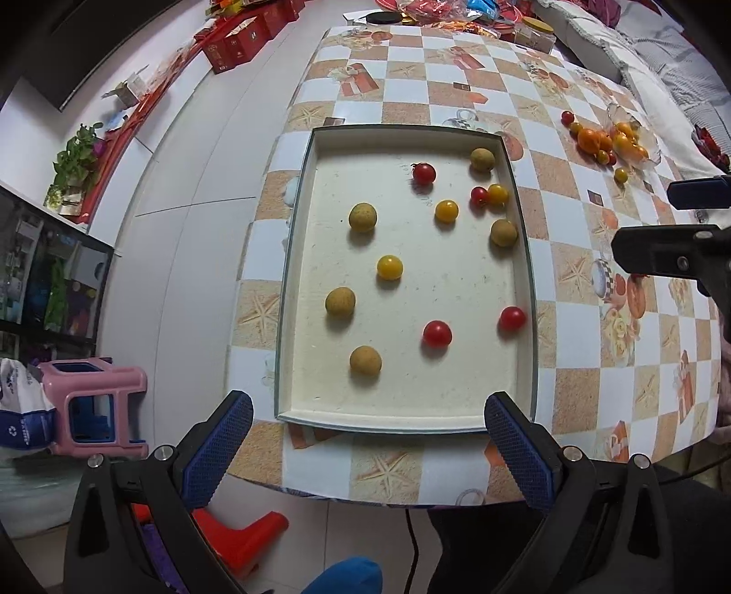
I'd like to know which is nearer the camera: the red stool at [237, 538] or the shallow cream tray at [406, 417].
The shallow cream tray.

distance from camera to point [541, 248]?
Around 0.247 m.

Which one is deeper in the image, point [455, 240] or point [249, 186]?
Point [249, 186].

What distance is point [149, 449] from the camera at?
Around 0.795 m.

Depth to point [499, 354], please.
Around 0.230 m.

